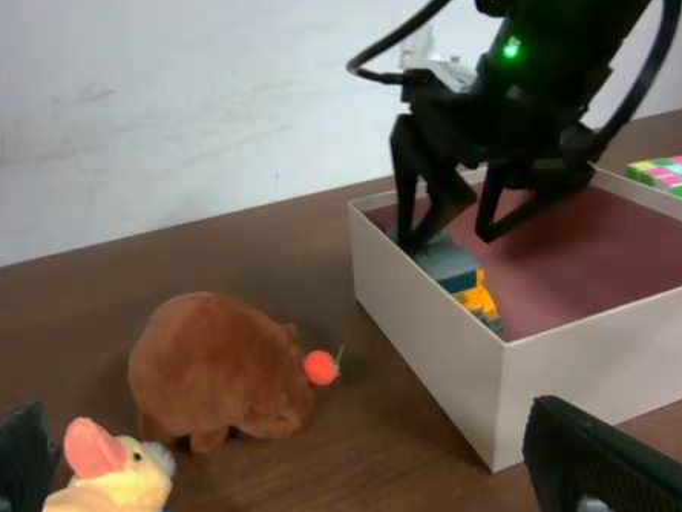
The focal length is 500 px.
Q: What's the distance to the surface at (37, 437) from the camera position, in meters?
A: about 0.085 m
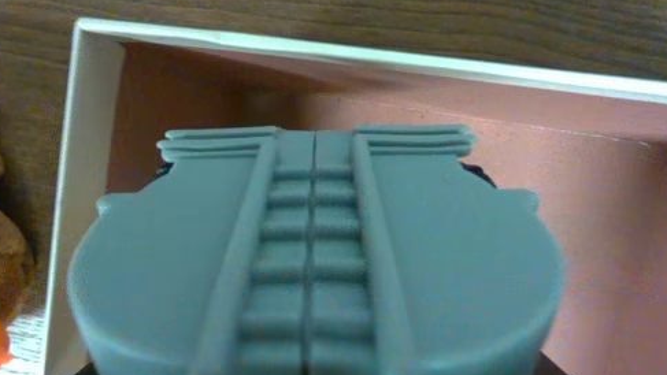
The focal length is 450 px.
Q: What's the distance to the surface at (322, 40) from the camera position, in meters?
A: about 0.169 m
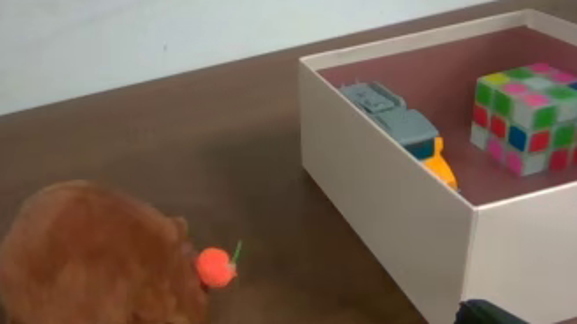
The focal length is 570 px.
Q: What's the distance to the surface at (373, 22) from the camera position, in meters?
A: about 0.710 m
